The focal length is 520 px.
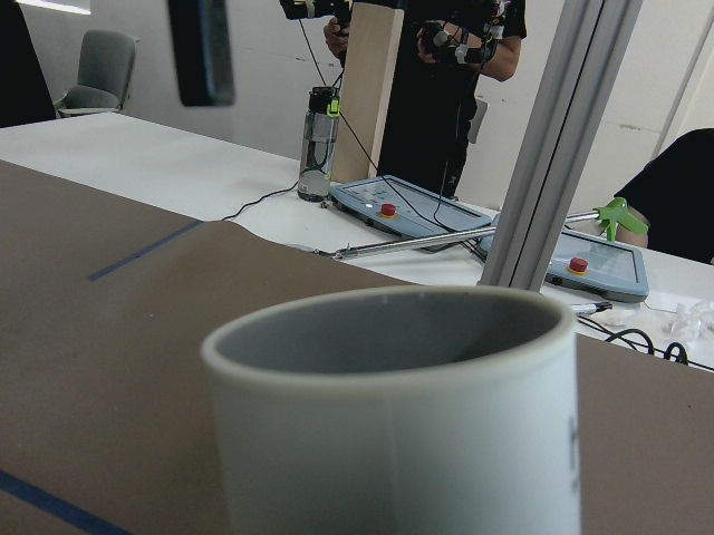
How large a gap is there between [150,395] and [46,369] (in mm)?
87

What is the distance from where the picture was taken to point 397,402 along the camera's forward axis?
102mm

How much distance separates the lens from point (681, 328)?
2.647 feet

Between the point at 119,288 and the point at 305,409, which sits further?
the point at 119,288

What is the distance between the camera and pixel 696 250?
139.0 cm

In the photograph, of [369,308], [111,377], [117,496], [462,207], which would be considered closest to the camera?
[369,308]

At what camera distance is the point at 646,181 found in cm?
148.7

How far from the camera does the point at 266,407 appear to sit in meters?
0.108

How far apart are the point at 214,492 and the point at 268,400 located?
0.259m

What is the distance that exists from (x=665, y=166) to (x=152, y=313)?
1.466 metres

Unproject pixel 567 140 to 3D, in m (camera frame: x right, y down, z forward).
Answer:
(0.193, -0.115, 0.477)

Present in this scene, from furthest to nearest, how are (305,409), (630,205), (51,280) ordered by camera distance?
1. (630,205)
2. (51,280)
3. (305,409)

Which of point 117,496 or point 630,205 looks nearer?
point 117,496

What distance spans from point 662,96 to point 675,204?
36.30 inches

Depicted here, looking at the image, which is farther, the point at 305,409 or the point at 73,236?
the point at 73,236

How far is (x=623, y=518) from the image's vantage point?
35.8 cm

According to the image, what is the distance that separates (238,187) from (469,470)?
1.075 m

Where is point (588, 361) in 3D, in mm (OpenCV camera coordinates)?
(236, 99, 530)

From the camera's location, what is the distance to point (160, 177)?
43.21 inches

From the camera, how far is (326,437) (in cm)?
10.4

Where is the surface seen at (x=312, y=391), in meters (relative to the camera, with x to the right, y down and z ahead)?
(-0.009, 0.025, 0.103)

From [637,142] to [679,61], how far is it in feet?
1.095

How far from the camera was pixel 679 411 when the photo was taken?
47.8 centimetres
